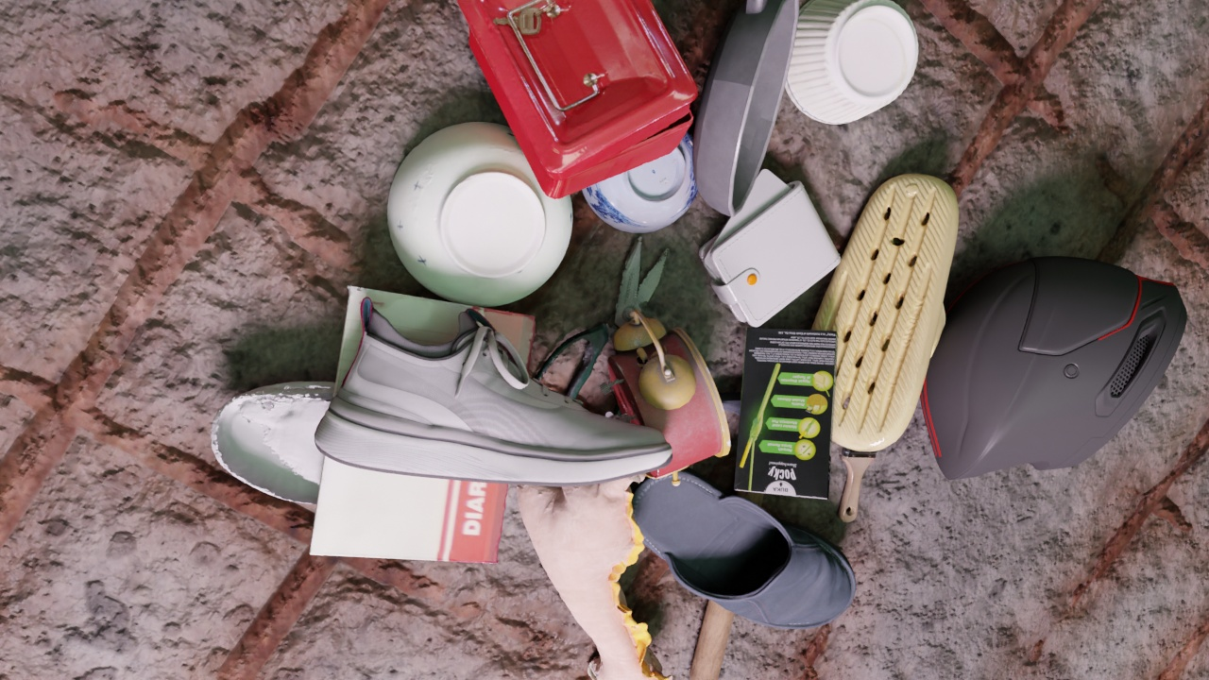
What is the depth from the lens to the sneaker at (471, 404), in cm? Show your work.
Opposite edges: (324, 413), (672, 452)
Actual size across the view ≈ 26.4 cm
Size in pixels = √((672 − 324)² + (452 − 413)²) = 350 px
Focal length ≈ 870 px
Depth = focal length × actual size / size in pixels = 870 × 26.4 / 350 = 65.6 cm
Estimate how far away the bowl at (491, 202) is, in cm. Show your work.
Opposite edges: (387, 214), (572, 214)
Actual size across the view ≈ 14.8 cm
Size in pixels = 572 − 387 = 185 px
Depth = focal length × actual size / size in pixels = 870 × 14.8 / 185 = 69.6 cm
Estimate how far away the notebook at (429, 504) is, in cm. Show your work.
Opposite edges: (439, 300), (399, 559)
Actual size across the view ≈ 20.8 cm
Size in pixels = √((439 − 399)² + (559 − 300)²) = 262 px
Depth = focal length × actual size / size in pixels = 870 × 20.8 / 262 = 69.1 cm
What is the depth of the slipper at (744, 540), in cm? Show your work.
Opposite edges: (633, 496), (849, 606)
Actual size across the view ≈ 22.5 cm
Size in pixels = √((849 − 633)² + (606 − 496)²) = 242 px
Depth = focal length × actual size / size in pixels = 870 × 22.5 / 242 = 80.9 cm
